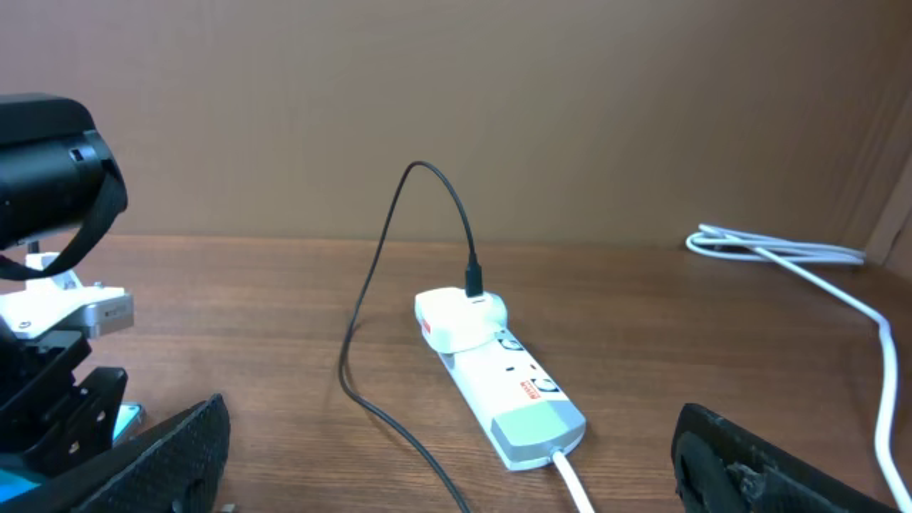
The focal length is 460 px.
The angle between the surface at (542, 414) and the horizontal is 4°.
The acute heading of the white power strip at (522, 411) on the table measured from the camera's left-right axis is 64°.
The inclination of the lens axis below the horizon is 25°.
